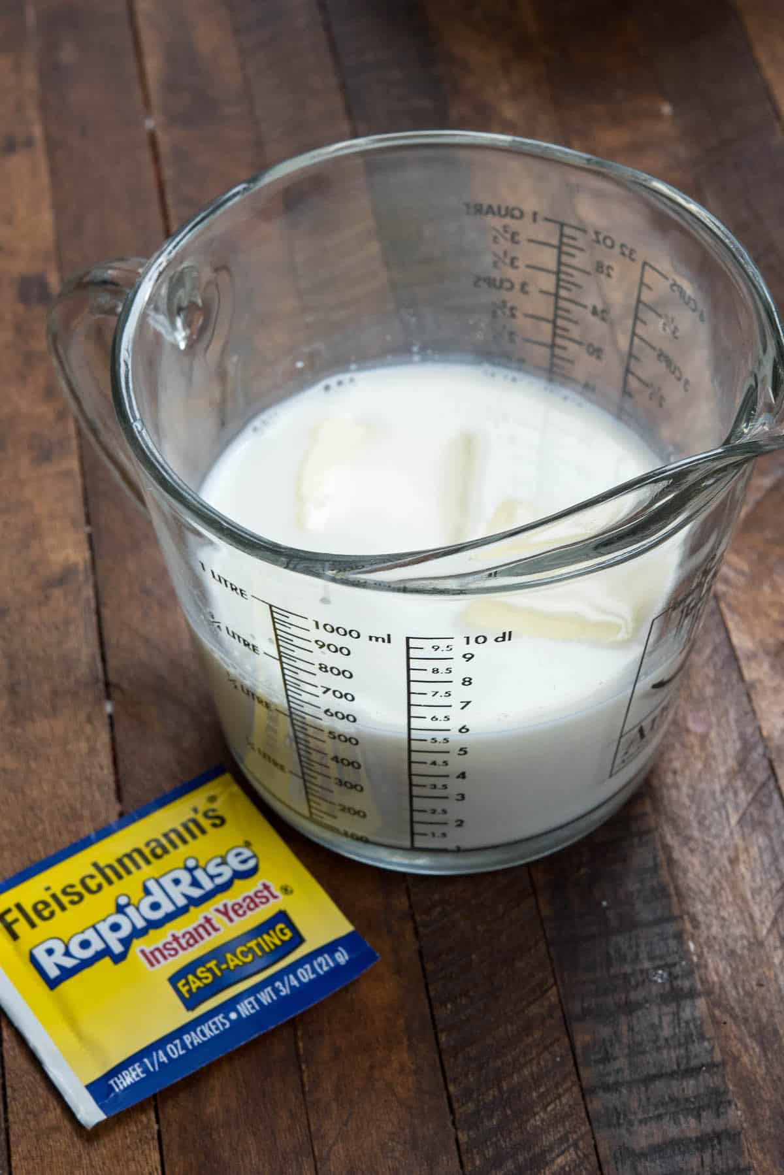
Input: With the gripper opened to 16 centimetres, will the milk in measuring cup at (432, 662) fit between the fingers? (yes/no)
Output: yes
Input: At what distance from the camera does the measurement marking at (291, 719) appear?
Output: approx. 48.0 centimetres
